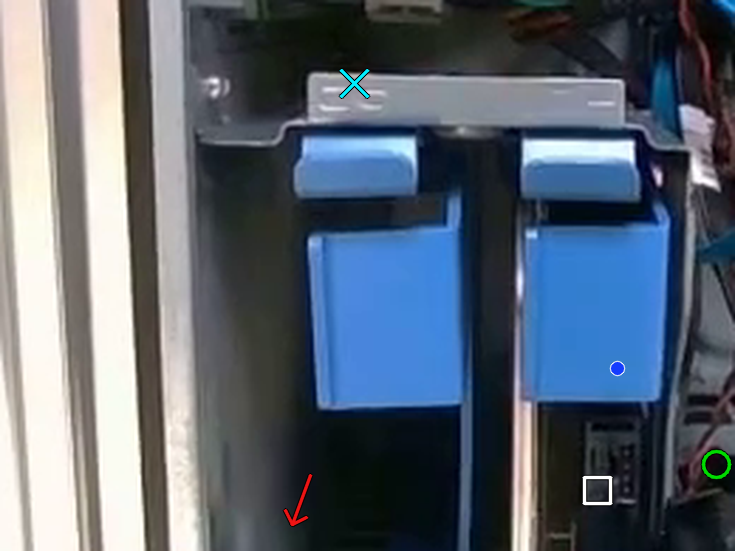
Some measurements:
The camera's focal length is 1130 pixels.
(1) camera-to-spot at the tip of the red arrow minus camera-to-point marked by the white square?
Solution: Roughly 6.9 cm
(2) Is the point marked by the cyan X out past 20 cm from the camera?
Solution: No
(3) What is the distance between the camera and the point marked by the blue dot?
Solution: Roughly 16.1 cm
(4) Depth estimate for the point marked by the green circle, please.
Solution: Roughly 25.6 cm
